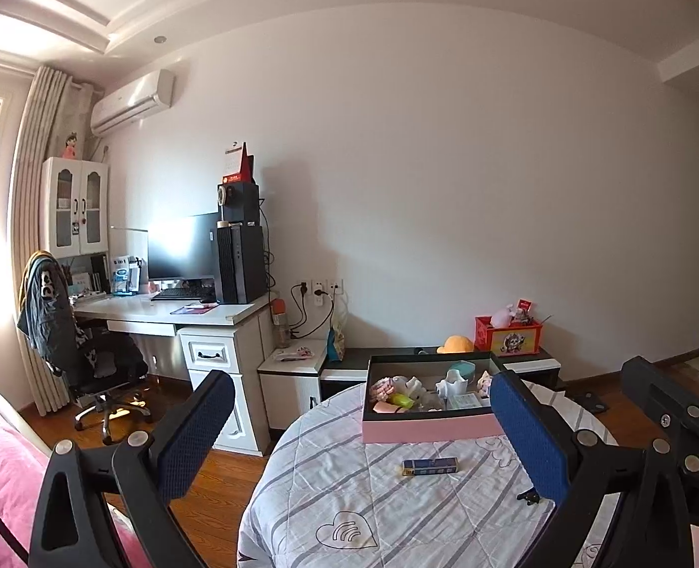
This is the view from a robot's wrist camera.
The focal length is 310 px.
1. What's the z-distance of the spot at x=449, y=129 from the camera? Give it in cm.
150.6 centimetres
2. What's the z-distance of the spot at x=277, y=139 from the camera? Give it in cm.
161.7 centimetres
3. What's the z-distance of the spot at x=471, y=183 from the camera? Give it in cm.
153.4 centimetres
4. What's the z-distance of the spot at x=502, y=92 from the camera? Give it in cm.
142.8 centimetres
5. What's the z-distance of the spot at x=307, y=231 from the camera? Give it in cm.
166.0 centimetres
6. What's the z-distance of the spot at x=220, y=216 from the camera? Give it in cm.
139.5 centimetres
